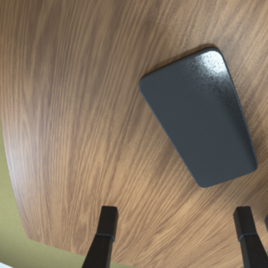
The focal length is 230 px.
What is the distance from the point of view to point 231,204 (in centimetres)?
28.6

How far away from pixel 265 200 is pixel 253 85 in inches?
7.39

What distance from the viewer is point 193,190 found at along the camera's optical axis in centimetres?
27.1

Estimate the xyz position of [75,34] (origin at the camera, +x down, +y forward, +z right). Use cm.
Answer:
(-8.0, 16.9, -4.9)

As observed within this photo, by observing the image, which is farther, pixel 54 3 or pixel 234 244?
pixel 234 244

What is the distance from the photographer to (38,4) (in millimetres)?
155

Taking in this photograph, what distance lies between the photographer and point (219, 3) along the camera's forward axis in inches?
5.54

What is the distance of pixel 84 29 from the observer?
0.17 metres

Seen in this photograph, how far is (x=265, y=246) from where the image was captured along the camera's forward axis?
1.229ft

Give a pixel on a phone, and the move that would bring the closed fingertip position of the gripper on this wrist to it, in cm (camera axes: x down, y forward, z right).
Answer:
(202, 116), offset (-5.8, 7.8, 3.7)

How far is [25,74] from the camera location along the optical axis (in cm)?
19.7

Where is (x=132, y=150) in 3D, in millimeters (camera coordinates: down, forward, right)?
(17, 240, -2)

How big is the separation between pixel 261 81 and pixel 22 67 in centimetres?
21.8

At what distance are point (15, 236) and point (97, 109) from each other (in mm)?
2671

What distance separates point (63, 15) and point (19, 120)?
12.9 cm

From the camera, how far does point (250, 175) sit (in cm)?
24.6
